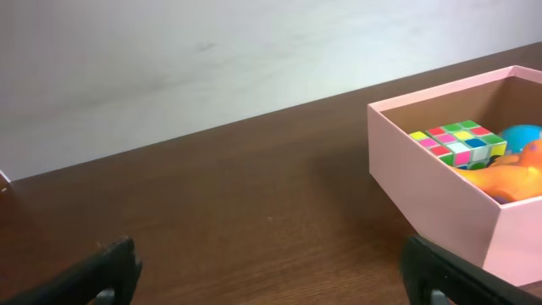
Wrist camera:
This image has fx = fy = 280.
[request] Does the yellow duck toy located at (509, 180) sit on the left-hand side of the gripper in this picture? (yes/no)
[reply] No
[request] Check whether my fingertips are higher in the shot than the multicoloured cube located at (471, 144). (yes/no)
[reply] No
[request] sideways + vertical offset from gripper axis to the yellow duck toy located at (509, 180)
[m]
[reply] 0.177 right, then 0.035 down
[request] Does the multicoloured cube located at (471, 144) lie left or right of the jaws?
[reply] right
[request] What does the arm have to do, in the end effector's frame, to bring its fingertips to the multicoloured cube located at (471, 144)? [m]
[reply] 0.214 right, then 0.048 down, then 0.197 forward
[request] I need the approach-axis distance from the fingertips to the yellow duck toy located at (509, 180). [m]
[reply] 0.102
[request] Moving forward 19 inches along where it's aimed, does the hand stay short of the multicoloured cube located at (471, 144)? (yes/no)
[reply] No
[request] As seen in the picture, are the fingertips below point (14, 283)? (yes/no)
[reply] No
